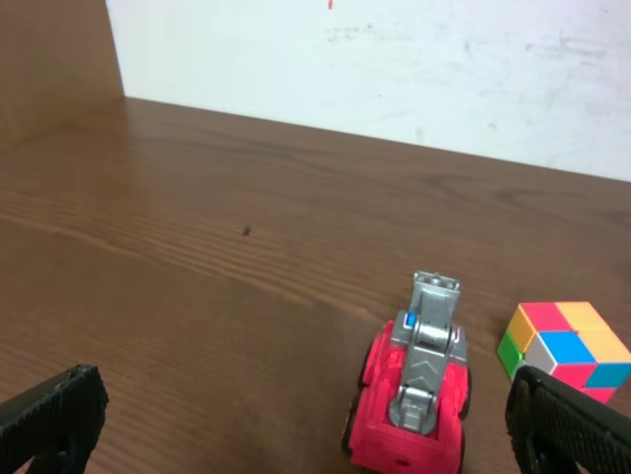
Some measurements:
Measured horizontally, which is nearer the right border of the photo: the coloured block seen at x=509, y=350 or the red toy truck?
the coloured block
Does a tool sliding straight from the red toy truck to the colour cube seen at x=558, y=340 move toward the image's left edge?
no
